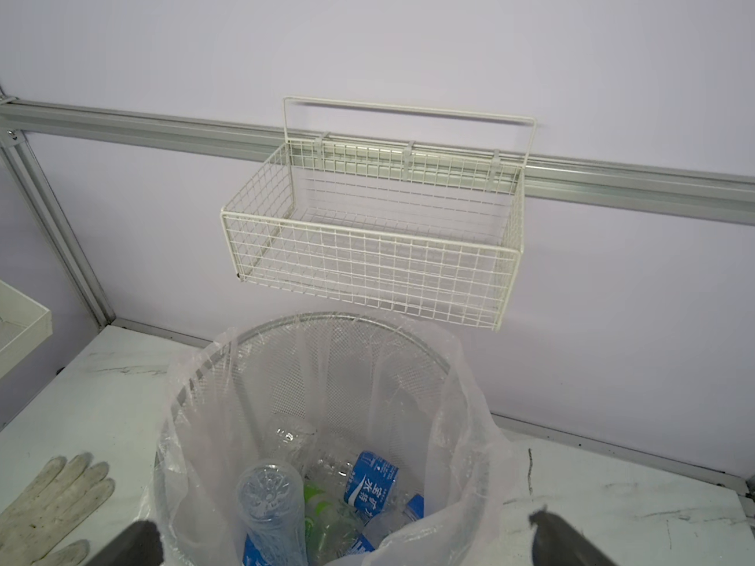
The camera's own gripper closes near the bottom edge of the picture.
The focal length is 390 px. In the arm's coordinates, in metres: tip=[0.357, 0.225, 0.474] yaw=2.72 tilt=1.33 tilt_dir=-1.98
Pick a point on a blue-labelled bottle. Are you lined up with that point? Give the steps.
Blue-labelled bottle: at (371, 476)
Where the gripper would land if it went straight down: below the image
Offset right in the image ≈ 0.026 m
Offset up in the image ≈ 0.188 m
Image right, in the arm's axes = (cos(yaw), sin(yaw)) = (cos(2.72), sin(2.72)) = (-0.912, 0.409)
Image up, in the arm's axes = (-sin(yaw), cos(yaw)) = (-0.409, -0.912)
Move = offset right × image right + offset up × image up = 0.026 × (-0.912, 0.409) + 0.188 × (-0.409, -0.912) = (-0.101, -0.161) m
New position = tip + move = (0.357, 0.225) + (-0.101, -0.161) = (0.256, 0.064) m
Distance to move = √((-0.101)² + (-0.161)²) = 0.190 m
Lined up (within 0.02 m)? 0.190 ≥ 0.02, so no
